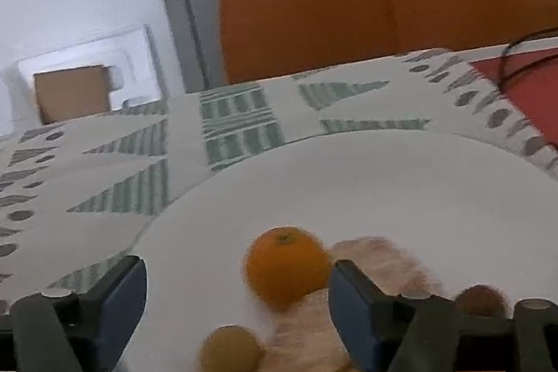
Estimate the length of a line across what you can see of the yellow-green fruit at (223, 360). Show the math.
Physical size ≈ 2.3 cm
Edges: (198, 355), (259, 368)
Size in pixels = √((259 − 198)² + (368 − 355)²) = 62 px
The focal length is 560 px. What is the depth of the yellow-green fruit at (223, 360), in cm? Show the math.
Distance = focal length × physical size ÷ size in pixels = 560 × 2.3 ÷ 62 = 20.8 cm
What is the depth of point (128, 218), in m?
0.342
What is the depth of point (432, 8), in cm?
72.2
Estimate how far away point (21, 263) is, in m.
0.314
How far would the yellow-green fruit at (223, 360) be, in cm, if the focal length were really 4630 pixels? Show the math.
Distance = focal length × physical size ÷ size in pixels = 4630 × 2.3 ÷ 62 = 171.8 cm
